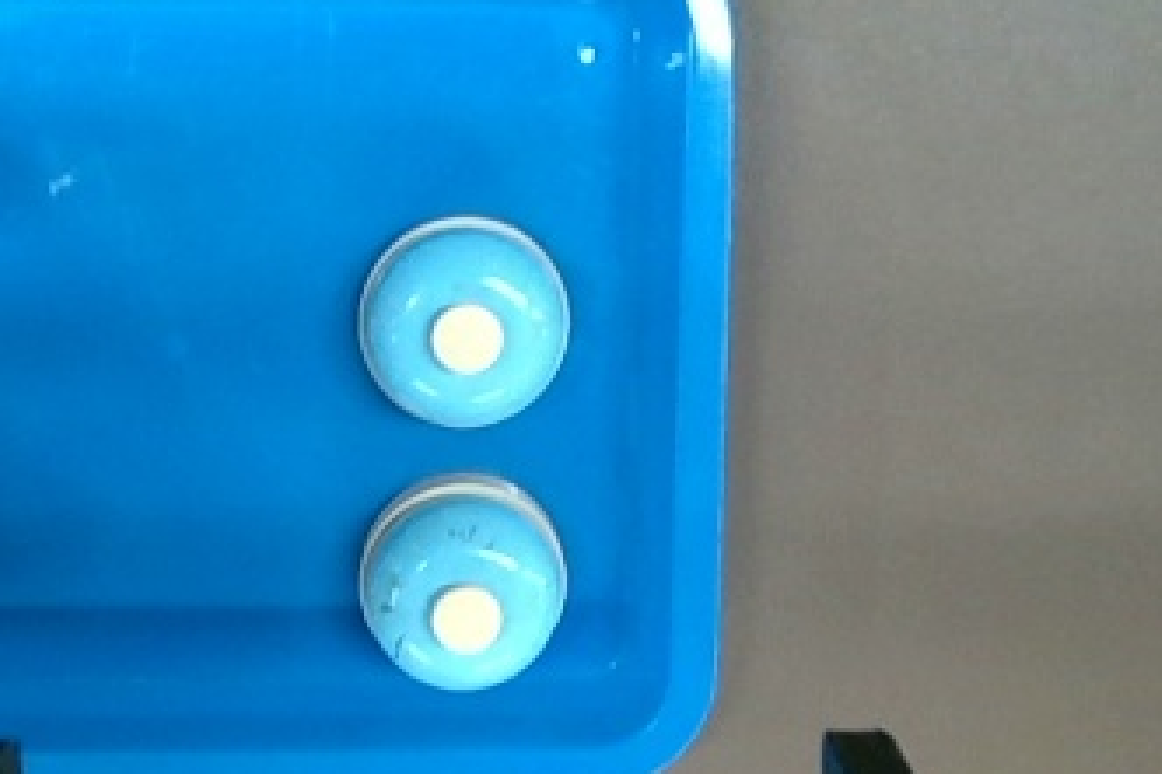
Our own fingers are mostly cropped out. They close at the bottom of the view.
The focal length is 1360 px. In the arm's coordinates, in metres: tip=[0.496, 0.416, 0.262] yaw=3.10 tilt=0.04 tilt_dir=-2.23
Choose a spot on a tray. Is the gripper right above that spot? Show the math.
Tray: at (197, 103)
Spot straight below the gripper: (449, 410)
Error right in the image ~ -0.076 m
Error up in the image ~ 0.089 m
Image right, in the arm's axes = (cos(yaw), sin(yaw)) = (cos(3.10), sin(3.10)) = (-0.999, 0.042)
Image up, in the arm's axes = (-sin(yaw), cos(yaw)) = (-0.042, -0.999)
Move = error right * image right + error up * image up = -0.076 * (-0.999, 0.042) + 0.089 * (-0.042, -0.999) = (0.072, -0.092) m
New position = tip + move = (0.496, 0.416) + (0.072, -0.092) = (0.568, 0.324) m
Distance to move = sqrt(0.072**2 + (-0.092)**2) = 0.117 m
Lined up (within 0.02 m)? 0.117 >= 0.02, so no
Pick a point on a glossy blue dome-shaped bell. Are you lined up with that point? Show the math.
Glossy blue dome-shaped bell: at (460, 316)
Spot straight below the gripper: (449, 410)
Error right in the image ~ 0.003 m
Error up in the image ~ 0.027 m
Image right, in the arm's axes = (cos(yaw), sin(yaw)) = (cos(3.10), sin(3.10)) = (-0.999, 0.042)
Image up, in the arm's axes = (-sin(yaw), cos(yaw)) = (-0.042, -0.999)
Move = error right * image right + error up * image up = 0.003 * (-0.999, 0.042) + 0.027 * (-0.042, -0.999) = (-0.004, -0.027) m
New position = tip + move = (0.496, 0.416) + (-0.004, -0.027) = (0.492, 0.389) m
Distance to move = sqrt((-0.004)**2 + (-0.027)**2) = 0.027 m
Lined up (within 0.02 m)? 0.027 >= 0.02, so no
